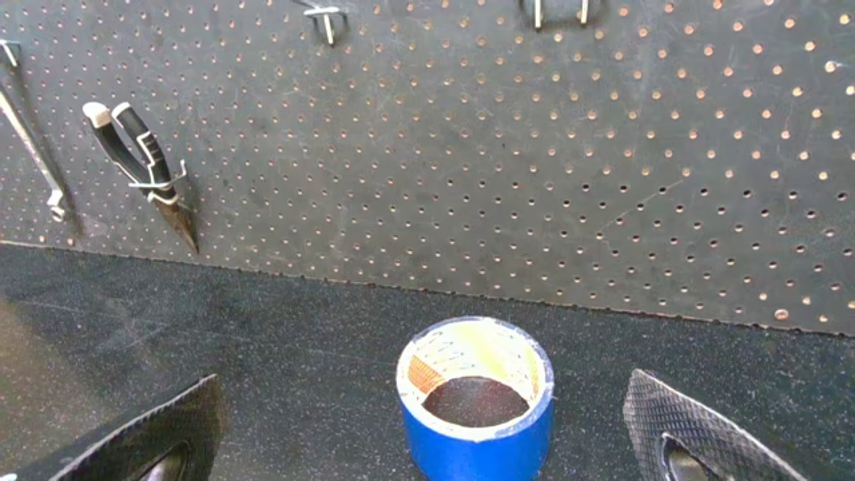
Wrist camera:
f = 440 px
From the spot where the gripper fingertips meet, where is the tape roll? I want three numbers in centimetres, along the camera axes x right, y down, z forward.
[3.2, 3.8, 19.3]
